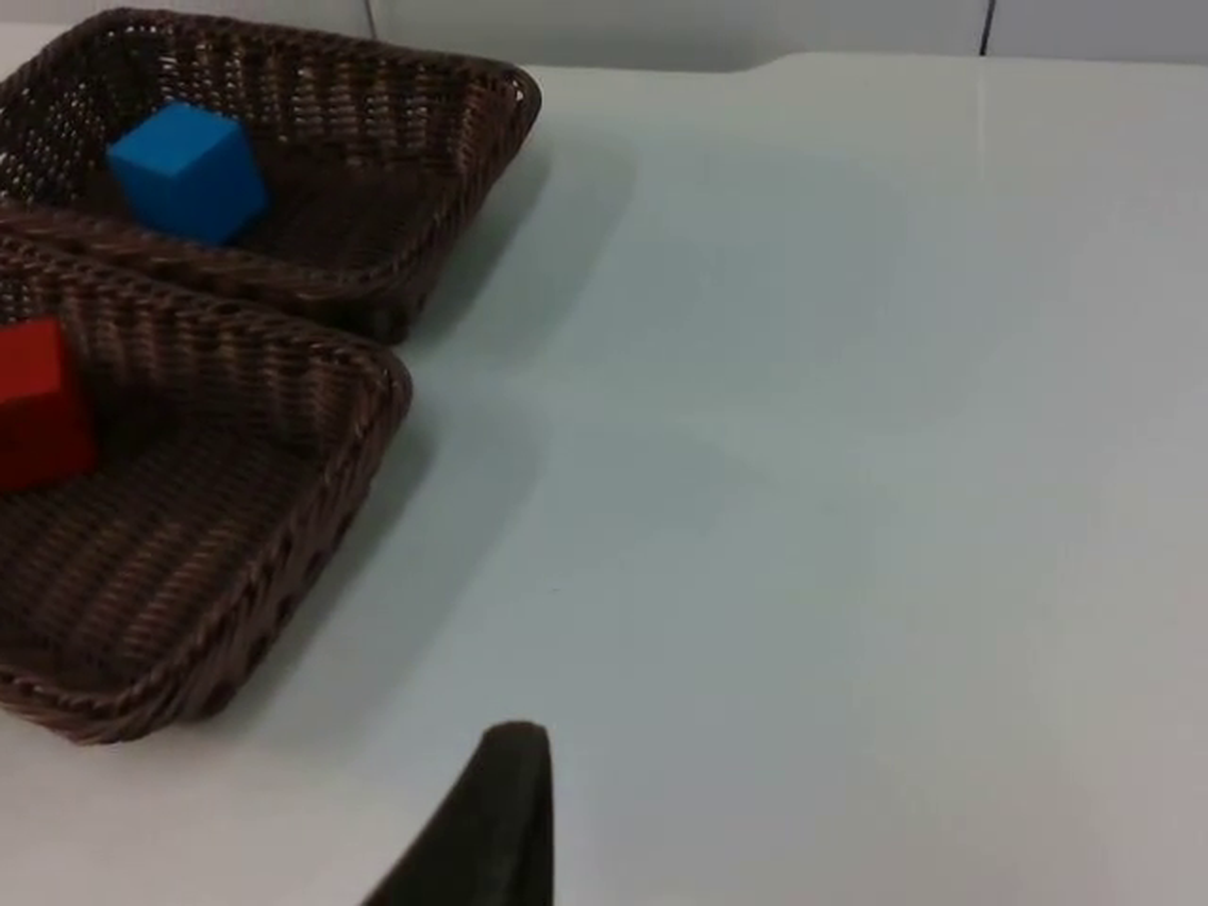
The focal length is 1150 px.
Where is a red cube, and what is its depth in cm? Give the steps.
Location: (38, 406)
Edges: (48, 318), (48, 482)
Size in the image = 482 - 318 = 164 px
Actual size ≈ 7.2 cm
Depth = focal length · actual size / size in the image = 1150 · 7.2 / 164 = 50.5 cm
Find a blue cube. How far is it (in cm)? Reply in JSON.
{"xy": [185, 170], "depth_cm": 57.1}
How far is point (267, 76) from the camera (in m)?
0.654
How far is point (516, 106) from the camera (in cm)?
58.9
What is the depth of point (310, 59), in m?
0.639
